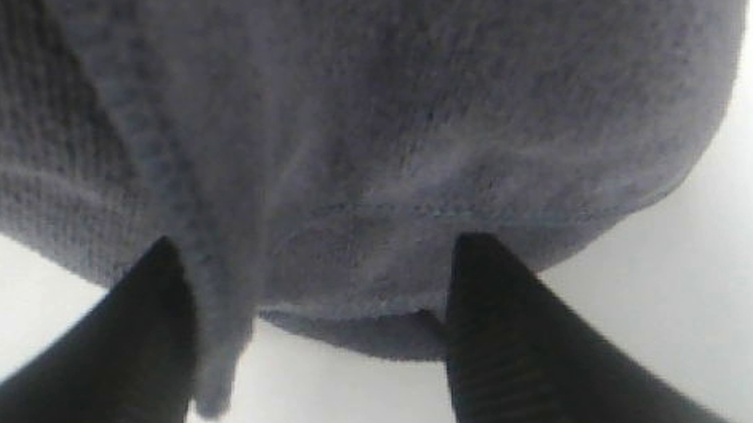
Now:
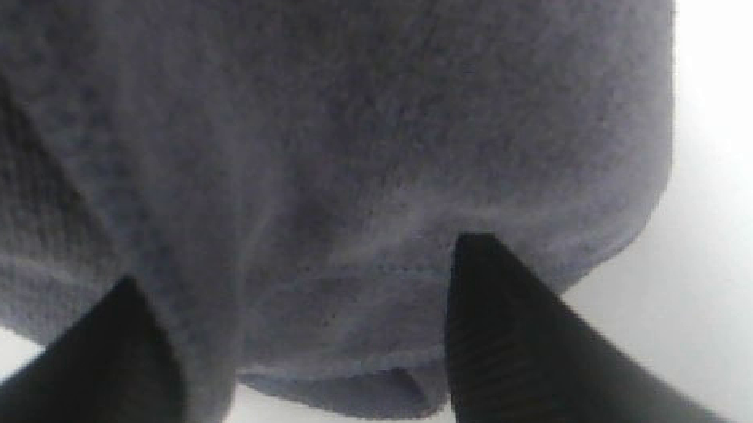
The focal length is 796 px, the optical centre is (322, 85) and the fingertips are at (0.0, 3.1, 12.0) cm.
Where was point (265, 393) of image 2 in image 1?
[290, 331]
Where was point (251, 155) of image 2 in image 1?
[291, 81]
